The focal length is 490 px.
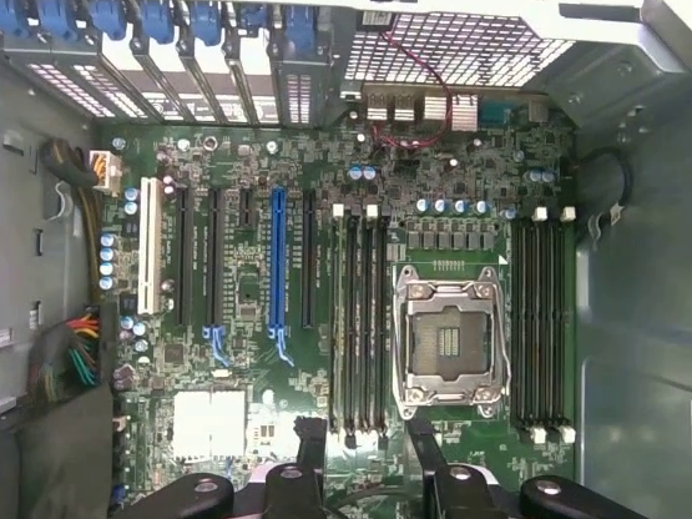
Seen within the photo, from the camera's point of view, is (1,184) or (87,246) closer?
(1,184)

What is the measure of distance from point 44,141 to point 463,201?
25.7cm

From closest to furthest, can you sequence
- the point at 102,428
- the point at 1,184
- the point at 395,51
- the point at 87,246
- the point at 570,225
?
the point at 1,184 < the point at 395,51 < the point at 102,428 < the point at 87,246 < the point at 570,225

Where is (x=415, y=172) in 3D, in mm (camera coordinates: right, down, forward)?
(49, -60, 341)

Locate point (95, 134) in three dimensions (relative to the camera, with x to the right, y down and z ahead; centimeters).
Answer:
(-16.7, -8.3, 32.1)

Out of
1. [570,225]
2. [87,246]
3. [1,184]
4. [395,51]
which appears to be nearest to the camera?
[1,184]

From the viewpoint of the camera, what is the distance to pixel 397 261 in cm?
33.9

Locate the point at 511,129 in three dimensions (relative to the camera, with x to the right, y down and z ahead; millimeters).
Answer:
(118, -93, 348)

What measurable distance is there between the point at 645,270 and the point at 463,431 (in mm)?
156

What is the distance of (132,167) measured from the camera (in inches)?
12.79

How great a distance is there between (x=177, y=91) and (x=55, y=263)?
0.122 m

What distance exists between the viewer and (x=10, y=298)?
0.782 feet

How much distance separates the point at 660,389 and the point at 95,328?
12.89 inches

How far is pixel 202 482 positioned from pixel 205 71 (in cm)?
20.4

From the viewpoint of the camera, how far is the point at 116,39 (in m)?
0.214

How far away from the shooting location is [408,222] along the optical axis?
0.340 meters

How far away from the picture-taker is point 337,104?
1.069ft

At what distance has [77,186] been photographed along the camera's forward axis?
272mm

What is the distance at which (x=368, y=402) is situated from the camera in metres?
0.334

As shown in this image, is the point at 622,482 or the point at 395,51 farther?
the point at 622,482

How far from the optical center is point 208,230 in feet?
1.059

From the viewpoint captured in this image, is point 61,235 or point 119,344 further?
point 119,344

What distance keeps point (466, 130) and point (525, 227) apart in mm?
83
